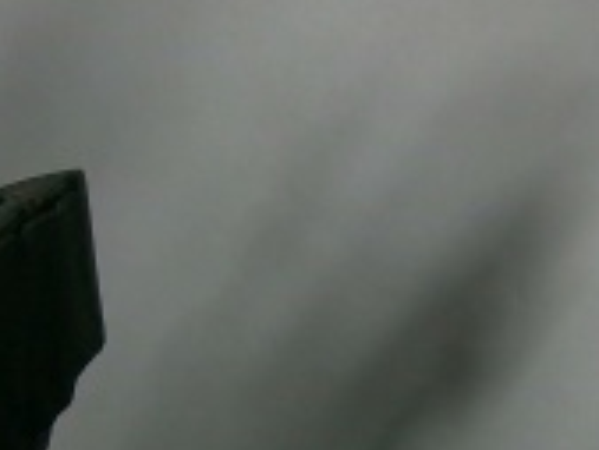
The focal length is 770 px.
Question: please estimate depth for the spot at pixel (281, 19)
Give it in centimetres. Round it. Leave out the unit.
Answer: 13

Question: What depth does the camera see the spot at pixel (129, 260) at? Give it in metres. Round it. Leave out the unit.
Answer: 0.14

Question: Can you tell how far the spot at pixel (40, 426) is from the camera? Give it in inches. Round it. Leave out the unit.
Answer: 3

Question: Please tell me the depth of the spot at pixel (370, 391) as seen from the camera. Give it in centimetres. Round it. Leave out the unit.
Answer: 14

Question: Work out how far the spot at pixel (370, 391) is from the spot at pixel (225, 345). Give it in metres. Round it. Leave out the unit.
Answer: 0.03

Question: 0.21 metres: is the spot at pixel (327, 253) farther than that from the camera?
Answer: no

